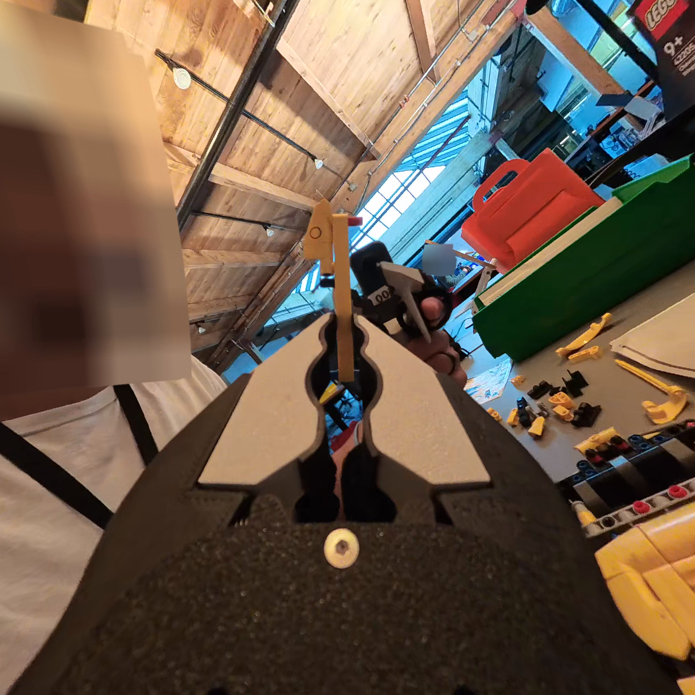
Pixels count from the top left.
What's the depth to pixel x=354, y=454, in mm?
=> 328 mm
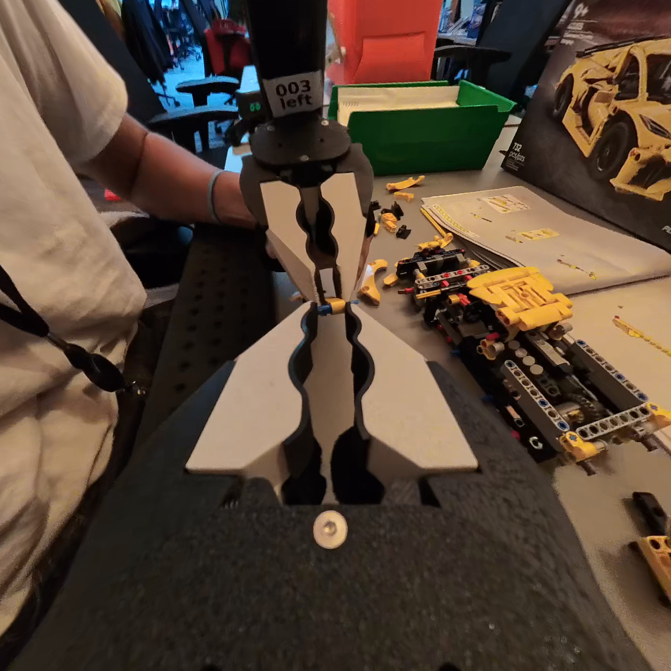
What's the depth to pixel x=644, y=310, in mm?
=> 289 mm
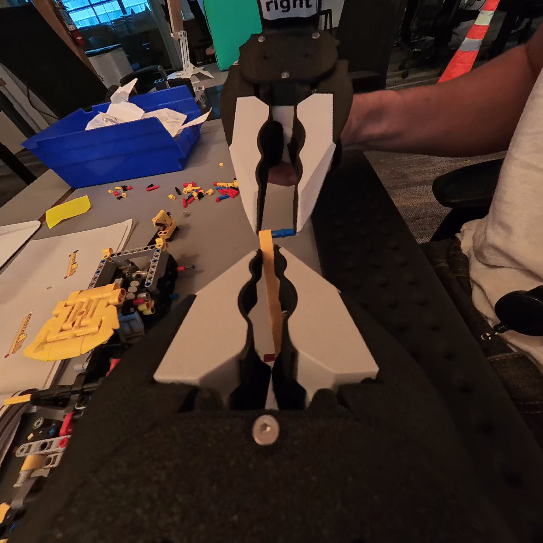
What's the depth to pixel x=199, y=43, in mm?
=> 2399 mm
